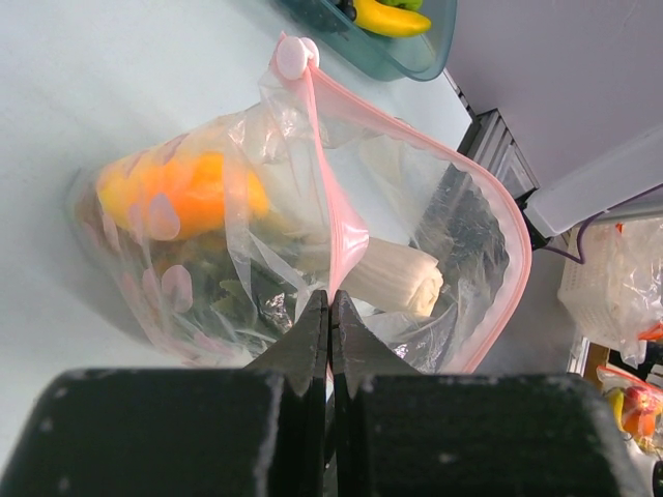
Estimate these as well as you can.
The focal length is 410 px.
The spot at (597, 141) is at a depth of 73.9 centimeters.
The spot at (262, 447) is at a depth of 3.3 centimeters.
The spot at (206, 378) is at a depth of 3.4 centimeters.
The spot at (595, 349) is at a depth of 116.5 centimeters.
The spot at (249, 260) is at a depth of 21.6 centimeters.
